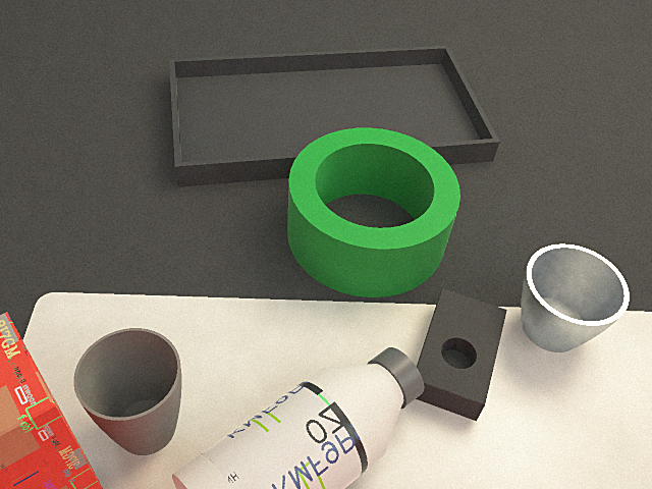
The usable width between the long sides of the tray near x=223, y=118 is 4.8 in.
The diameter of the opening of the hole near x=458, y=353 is 0.8 in.
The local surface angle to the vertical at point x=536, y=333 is 16 deg.
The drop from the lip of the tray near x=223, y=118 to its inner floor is 0.6 in.
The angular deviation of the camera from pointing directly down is 41 deg.
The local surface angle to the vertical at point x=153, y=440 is 10 deg.
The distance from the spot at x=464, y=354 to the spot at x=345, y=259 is 3.5 in.
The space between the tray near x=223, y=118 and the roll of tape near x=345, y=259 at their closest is 0.2 in.
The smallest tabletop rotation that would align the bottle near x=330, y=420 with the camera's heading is 45 deg.
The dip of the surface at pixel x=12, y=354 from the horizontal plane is 0 deg.
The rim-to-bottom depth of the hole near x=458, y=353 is 0.5 in.
